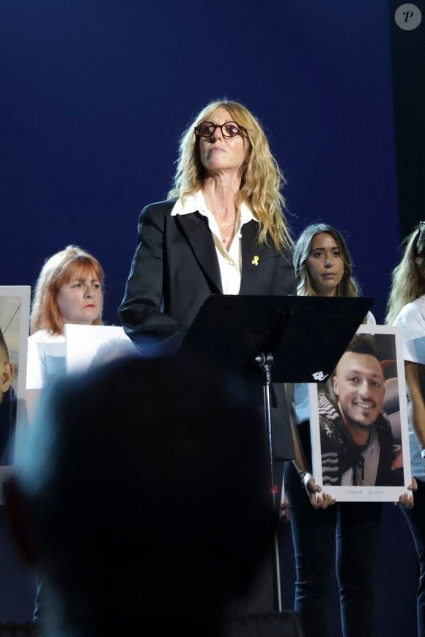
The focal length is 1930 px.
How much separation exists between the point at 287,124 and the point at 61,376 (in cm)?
913

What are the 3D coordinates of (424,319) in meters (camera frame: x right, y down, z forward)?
(0.84, 0.01, 7.69)

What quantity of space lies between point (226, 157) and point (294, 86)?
15.2 feet

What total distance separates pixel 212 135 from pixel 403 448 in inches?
80.4

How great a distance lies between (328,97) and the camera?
10352 millimetres

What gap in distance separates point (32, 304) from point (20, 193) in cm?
126

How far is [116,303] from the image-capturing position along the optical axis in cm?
932

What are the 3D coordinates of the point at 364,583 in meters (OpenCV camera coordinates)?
(0.54, 0.93, 6.83)

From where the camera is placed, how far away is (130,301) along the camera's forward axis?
209 inches

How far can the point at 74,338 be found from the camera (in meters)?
6.77

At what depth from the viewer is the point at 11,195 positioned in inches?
368

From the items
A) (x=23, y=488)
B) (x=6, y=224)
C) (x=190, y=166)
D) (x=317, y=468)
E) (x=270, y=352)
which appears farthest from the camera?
(x=6, y=224)

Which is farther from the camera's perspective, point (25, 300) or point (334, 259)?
point (334, 259)

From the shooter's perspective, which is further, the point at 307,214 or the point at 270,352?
the point at 307,214

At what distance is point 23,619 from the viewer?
25.5 feet

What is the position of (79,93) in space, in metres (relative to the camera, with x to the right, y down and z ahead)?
(-0.67, -1.13, 9.72)

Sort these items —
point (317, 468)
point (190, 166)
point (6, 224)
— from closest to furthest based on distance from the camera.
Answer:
1. point (190, 166)
2. point (317, 468)
3. point (6, 224)

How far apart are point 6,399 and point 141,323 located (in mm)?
1337

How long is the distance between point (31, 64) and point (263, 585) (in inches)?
203

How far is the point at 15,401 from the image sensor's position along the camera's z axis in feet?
20.8

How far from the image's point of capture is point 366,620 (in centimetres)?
675

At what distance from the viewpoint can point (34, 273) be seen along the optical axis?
9125 millimetres

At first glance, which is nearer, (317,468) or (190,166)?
(190,166)
